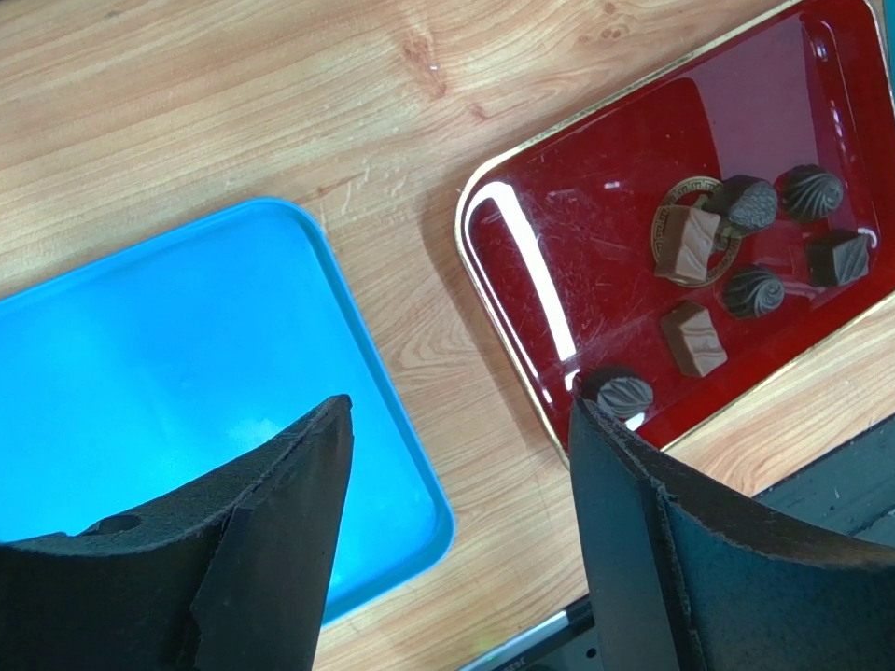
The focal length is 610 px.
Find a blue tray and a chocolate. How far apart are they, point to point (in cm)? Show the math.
Blue tray: at (67, 405), depth ≈ 23.6 cm
Chocolate: at (694, 340), depth ≈ 30.2 cm
Offset in the image plane ≈ 27.2 cm
Depth offset = 30.2 - 23.6 = 6.6 cm
Straight-line distance = √(offset in the image plane² + depth offset²) = √(27.2² + 6.6²) = 28.0 cm
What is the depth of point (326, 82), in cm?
24.3
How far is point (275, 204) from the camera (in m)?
0.24
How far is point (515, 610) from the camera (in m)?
0.32
